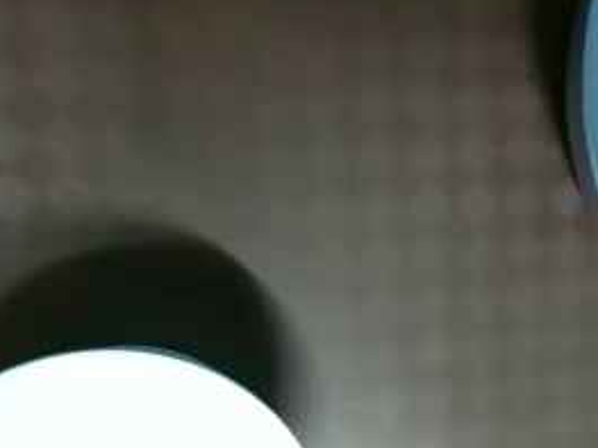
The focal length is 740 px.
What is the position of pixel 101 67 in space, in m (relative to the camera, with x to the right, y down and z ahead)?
(-0.059, -0.047, 0.241)

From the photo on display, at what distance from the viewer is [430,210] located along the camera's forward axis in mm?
256

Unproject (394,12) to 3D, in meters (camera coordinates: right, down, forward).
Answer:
(0.032, -0.070, 0.248)

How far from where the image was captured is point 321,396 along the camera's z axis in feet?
0.85

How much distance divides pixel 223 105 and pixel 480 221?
9.6cm

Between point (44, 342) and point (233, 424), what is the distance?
0.213ft

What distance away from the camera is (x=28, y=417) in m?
0.24

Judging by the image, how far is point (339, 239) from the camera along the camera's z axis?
0.25m

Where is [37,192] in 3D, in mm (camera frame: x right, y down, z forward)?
(-78, -9, 243)

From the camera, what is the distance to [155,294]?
24.9 centimetres

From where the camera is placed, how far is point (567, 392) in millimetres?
268

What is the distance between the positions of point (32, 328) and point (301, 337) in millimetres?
84

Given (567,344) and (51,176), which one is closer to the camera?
(51,176)

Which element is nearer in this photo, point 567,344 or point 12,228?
point 12,228

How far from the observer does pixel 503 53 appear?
0.830 ft

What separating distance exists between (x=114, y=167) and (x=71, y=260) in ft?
0.11

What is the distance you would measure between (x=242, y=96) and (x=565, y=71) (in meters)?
0.11

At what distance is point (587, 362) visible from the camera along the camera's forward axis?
268mm

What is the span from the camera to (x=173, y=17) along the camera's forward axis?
0.24 metres

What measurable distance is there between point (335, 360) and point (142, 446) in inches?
2.74
